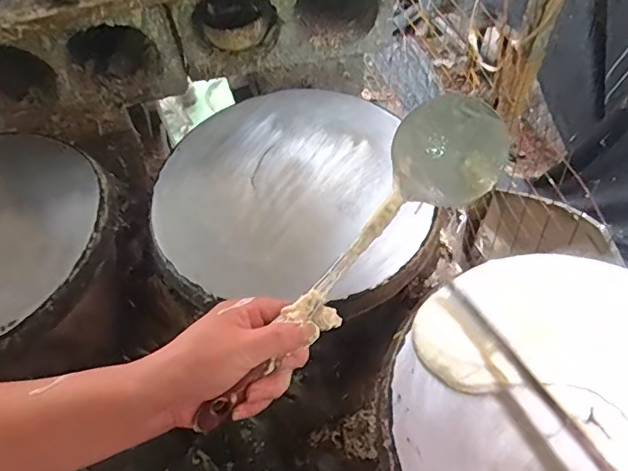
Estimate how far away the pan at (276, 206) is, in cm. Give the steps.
Edges: (150, 214), (434, 212)
Actual span ≈ 38.5 cm
Span in pixels = √((434 - 150)² + (214 - 212)²) = 284 px
Focal length ≈ 490 px
Distance from the camera = focal length · actual span / span in pixels = 490 · 38.5 / 284 = 66.4 cm
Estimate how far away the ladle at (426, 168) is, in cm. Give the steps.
Edges: (193, 420), (509, 144)
Actual span ≈ 33.3 cm
Span in pixels = √((509 - 193)² + (420 - 144)²) = 420 px
Distance from the camera = focal length · actual span / span in pixels = 490 · 33.3 / 420 = 38.8 cm
